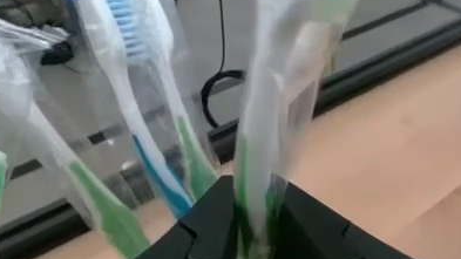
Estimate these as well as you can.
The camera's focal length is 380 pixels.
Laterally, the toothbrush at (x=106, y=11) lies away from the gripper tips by 4 centimeters to the left.
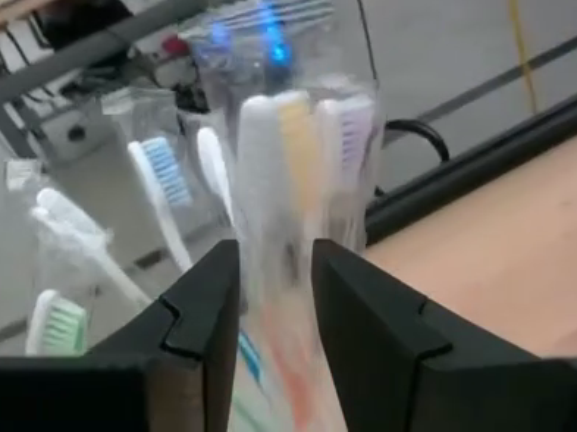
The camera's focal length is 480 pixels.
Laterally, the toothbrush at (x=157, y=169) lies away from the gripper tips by 4 centimeters to the left.
